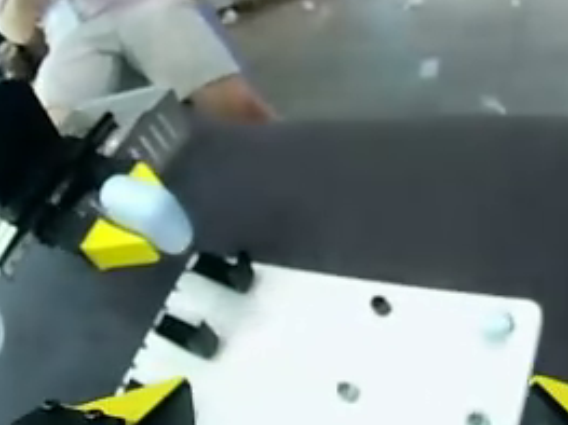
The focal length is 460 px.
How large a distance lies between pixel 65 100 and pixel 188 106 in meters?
0.31

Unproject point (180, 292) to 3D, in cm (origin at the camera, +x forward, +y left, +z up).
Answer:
(39.8, 9.4, -7.0)

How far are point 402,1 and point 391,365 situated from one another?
2631mm

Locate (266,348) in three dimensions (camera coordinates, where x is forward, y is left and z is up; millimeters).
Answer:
(312, 14, -95)

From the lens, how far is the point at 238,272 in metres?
0.34

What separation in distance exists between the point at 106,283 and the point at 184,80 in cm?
71.6

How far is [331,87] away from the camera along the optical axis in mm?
2069

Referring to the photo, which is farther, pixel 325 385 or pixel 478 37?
pixel 478 37

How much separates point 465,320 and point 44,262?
0.57m

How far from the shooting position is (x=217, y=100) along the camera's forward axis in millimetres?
1109

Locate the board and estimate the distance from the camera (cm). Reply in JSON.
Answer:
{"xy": [363, 350], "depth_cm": 27.2}

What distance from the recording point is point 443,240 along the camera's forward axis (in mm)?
304

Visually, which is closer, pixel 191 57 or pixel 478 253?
pixel 478 253

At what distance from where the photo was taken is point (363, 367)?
0.27m

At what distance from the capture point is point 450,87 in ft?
5.42

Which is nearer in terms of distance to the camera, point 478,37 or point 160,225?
point 160,225

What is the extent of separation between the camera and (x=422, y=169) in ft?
1.18

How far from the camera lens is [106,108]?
0.70 metres
